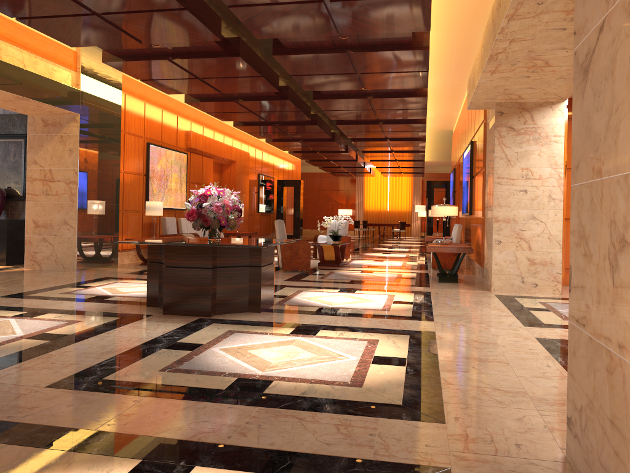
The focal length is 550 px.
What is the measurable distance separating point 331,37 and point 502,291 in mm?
4283

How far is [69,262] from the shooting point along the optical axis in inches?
375

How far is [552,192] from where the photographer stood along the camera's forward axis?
25.3 ft

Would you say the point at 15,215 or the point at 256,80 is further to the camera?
the point at 15,215

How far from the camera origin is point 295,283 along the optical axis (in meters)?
8.38

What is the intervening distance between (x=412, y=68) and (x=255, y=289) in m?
4.34

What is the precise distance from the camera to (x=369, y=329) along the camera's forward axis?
5.04 m

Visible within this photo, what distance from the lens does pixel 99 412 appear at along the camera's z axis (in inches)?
111

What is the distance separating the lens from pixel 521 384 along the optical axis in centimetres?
344

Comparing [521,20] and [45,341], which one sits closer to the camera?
[45,341]

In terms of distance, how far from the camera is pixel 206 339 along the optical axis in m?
4.51

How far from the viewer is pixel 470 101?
7.88 meters

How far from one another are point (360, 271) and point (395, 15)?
17.9 ft

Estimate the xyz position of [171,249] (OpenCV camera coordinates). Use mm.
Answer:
(-1461, 351, 5567)

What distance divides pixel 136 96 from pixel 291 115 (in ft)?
10.9

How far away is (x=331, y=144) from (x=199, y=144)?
437cm

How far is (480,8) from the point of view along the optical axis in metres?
8.10

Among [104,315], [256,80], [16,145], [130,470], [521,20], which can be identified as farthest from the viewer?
[16,145]

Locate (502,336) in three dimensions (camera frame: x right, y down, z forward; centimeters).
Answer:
(168, 109, 486)

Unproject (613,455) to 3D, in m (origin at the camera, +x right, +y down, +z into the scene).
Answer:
(1.00, 0.81, 1.83)

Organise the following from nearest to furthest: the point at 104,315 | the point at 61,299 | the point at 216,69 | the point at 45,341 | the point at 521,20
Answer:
the point at 45,341 → the point at 521,20 → the point at 104,315 → the point at 61,299 → the point at 216,69

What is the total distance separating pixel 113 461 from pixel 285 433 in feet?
2.53

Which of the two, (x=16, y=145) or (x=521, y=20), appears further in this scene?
(x=16, y=145)
